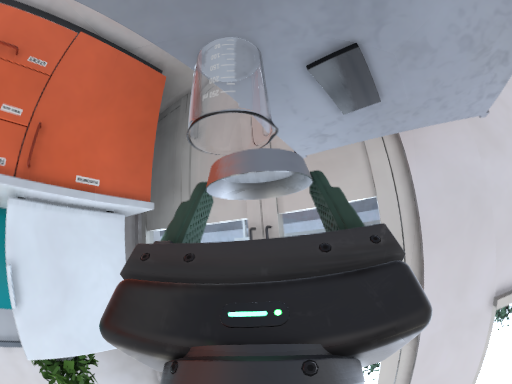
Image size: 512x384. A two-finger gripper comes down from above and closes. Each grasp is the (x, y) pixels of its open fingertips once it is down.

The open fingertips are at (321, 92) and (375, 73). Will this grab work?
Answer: Yes

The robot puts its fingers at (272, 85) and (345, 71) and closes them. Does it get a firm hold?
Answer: No

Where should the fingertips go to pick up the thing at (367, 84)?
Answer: [[321, 95], [379, 72]]

